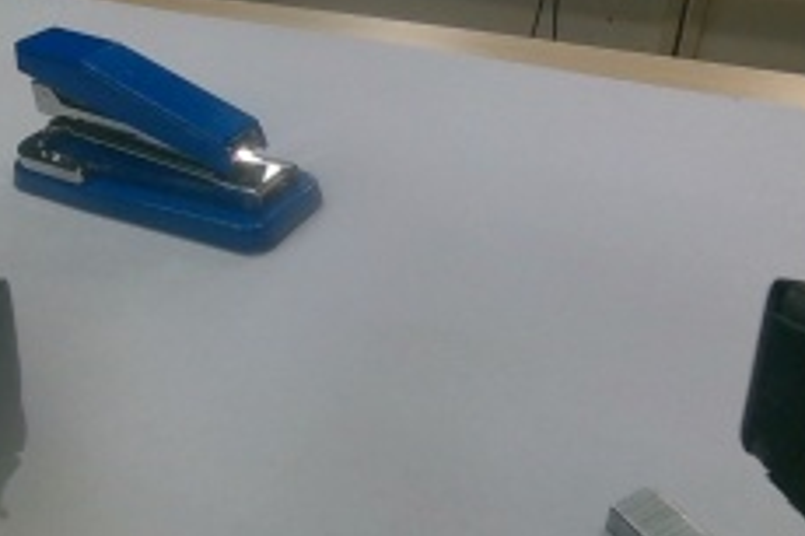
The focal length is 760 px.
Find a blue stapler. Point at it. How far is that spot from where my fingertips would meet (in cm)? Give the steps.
Where the fingertips would meet: pixel (370, 299), depth ≈ 11.2 cm
Blue stapler: pixel (145, 155), depth ≈ 29.9 cm
Ahead = object depth - fingertip depth = 29.9 - 11.2 = 18.7 cm
Right of the fingertips ≈ -7.4 cm
Down from the fingertips ≈ -4.5 cm
Distance = √(ahead² + right² + down²) = √(18.7² + (-7.4)² + (-4.5)²) = 20.6 cm
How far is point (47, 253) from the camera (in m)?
0.28
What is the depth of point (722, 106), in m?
0.35
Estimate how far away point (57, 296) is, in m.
0.26
